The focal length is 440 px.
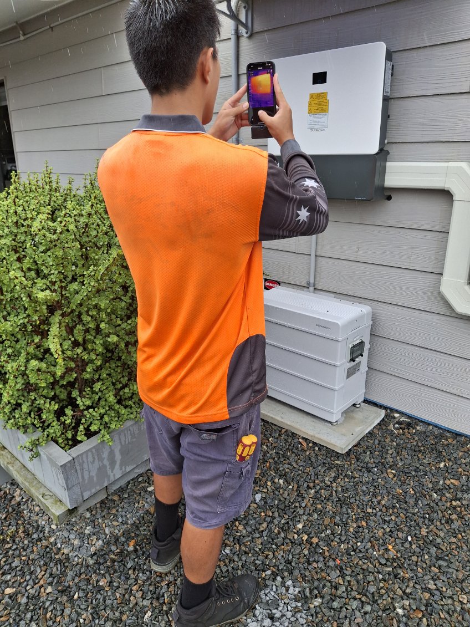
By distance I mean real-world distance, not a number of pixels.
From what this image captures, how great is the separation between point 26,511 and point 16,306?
104 centimetres

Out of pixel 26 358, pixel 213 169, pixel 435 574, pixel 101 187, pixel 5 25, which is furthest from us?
pixel 5 25

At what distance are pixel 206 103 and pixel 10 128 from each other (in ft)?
18.9

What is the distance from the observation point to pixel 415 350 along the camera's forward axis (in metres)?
2.78

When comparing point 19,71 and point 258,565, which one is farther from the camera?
point 19,71

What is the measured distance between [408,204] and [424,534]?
5.79 ft

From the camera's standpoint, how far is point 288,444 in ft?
8.75

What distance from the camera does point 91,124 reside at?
451 cm

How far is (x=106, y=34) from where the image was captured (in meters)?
4.04

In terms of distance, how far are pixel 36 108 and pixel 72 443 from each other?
455 cm

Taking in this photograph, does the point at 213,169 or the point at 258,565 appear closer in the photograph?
the point at 213,169

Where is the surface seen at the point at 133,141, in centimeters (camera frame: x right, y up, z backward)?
(-26, 44, -113)

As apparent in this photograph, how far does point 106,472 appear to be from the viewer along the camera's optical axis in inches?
88.4

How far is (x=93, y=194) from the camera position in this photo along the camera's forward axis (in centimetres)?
244

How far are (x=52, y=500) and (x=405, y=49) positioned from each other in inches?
119

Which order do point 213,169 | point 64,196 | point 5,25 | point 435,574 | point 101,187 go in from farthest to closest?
point 5,25 → point 64,196 → point 435,574 → point 101,187 → point 213,169

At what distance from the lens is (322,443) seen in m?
2.63

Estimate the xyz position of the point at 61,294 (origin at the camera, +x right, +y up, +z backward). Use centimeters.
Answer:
(-85, 9, -215)

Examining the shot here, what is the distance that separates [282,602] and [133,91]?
3993mm

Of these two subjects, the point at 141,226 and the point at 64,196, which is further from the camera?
the point at 64,196

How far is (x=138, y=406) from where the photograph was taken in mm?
2412

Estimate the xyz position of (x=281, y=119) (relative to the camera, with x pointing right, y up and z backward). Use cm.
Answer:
(15, 61, -138)

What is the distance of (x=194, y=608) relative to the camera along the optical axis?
156cm
